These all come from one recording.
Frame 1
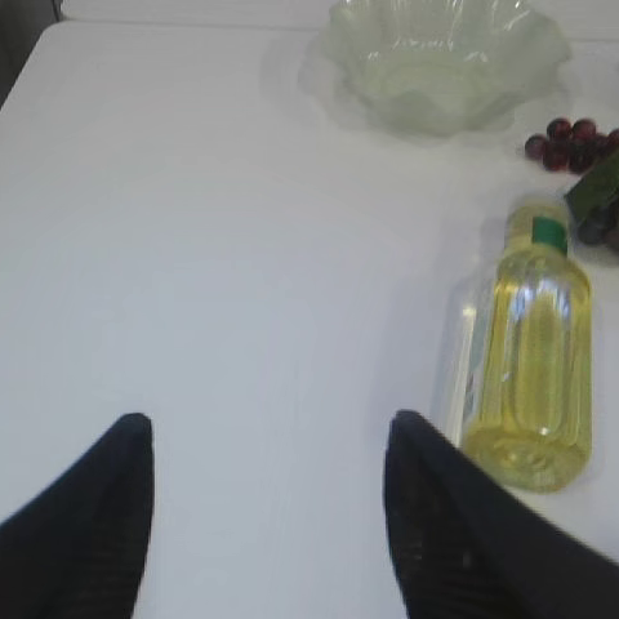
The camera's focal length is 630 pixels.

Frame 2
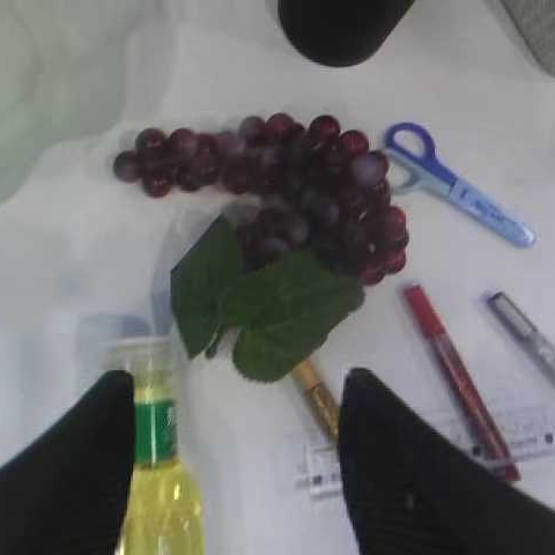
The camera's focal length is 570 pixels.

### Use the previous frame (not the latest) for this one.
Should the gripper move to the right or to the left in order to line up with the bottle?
right

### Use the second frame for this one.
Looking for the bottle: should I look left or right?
left

